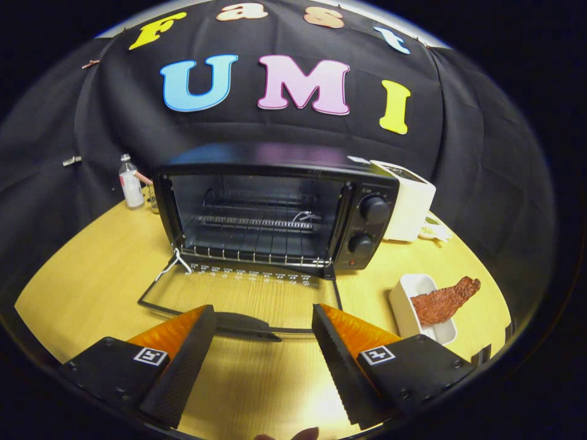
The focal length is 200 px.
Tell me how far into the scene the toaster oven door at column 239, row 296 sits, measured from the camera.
Roughly 271 millimetres.

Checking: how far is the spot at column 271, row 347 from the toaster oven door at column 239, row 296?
Roughly 103 millimetres.

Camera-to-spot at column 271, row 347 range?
Roughly 200 millimetres.

